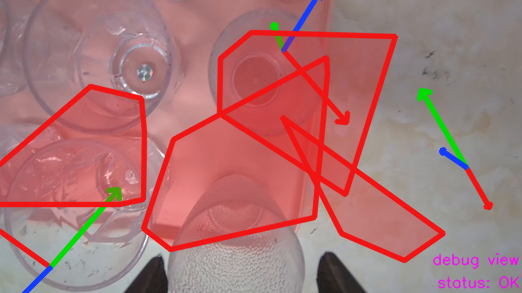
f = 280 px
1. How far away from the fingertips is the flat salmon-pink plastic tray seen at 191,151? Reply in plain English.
I'd put it at 16.2 cm.
